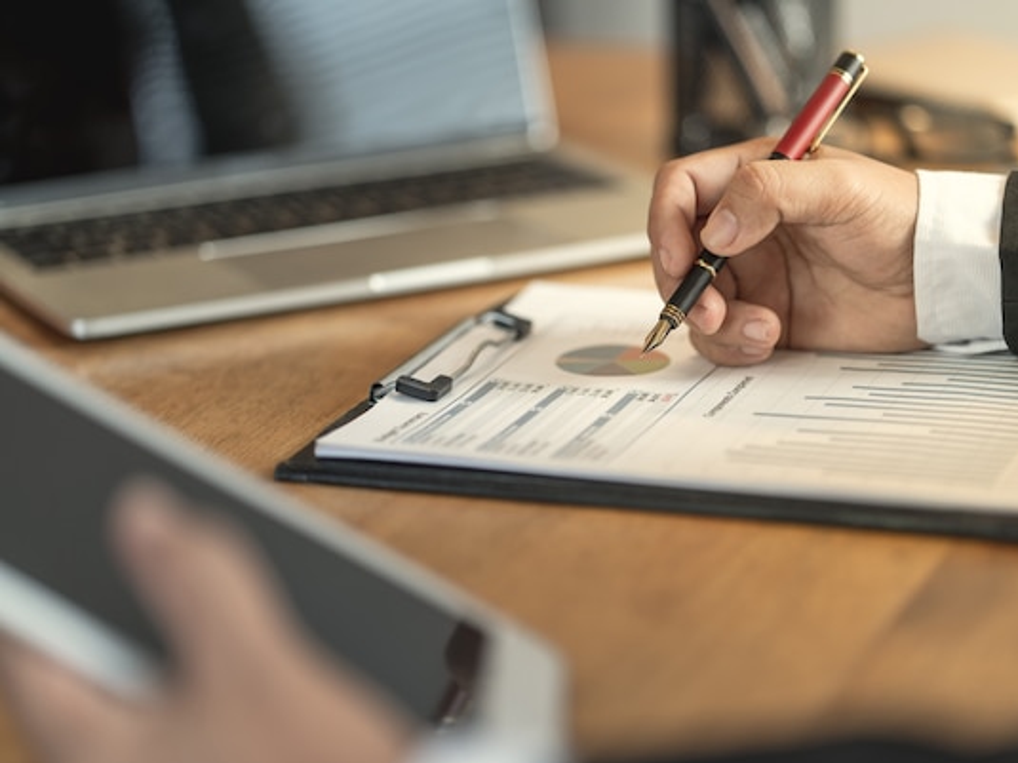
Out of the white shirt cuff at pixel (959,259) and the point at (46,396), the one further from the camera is the white shirt cuff at pixel (959,259).
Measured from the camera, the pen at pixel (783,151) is 103 cm away.
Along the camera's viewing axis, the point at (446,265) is 114 cm out.
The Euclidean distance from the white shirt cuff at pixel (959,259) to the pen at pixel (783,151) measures 8 cm.
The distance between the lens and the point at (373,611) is 74 cm.
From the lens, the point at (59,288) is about 111 cm away.
